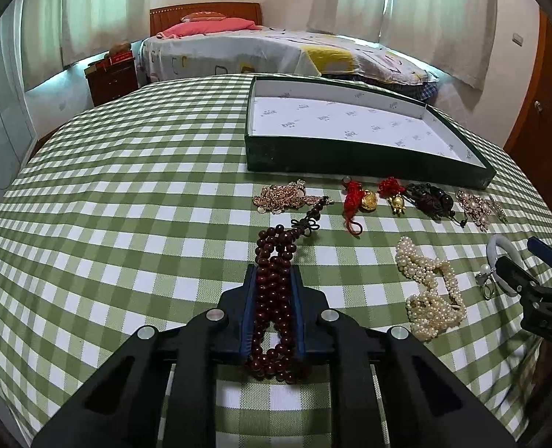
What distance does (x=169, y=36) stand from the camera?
1244mm

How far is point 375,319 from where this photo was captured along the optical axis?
0.116 m

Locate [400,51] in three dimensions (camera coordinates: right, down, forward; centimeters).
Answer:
(95.1, -129.6, 114.1)

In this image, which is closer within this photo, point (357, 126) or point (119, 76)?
point (357, 126)

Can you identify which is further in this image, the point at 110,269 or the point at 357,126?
the point at 357,126

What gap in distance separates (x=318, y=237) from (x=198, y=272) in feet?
0.270

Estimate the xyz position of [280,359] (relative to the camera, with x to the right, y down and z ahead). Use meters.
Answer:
(0.002, 0.065, 0.095)

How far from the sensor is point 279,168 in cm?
19.1

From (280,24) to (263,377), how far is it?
9.415ft

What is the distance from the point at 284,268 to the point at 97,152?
27.7cm

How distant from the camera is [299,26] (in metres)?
1.663

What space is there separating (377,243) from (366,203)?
1.36 inches

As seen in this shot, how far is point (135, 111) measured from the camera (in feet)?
0.954

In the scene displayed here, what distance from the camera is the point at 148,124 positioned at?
252 mm

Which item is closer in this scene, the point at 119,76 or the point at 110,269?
the point at 110,269

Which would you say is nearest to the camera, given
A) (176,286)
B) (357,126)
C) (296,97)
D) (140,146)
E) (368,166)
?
(176,286)

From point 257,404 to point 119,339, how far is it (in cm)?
8.4

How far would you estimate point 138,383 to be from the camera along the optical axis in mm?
41

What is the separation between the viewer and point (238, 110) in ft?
0.921

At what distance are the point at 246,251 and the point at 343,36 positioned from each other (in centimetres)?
212.8

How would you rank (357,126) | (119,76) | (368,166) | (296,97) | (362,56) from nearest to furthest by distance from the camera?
1. (368,166)
2. (357,126)
3. (296,97)
4. (362,56)
5. (119,76)

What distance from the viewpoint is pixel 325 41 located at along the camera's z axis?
0.815 meters

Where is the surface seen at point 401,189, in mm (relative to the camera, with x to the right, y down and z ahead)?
(115, -31, 182)
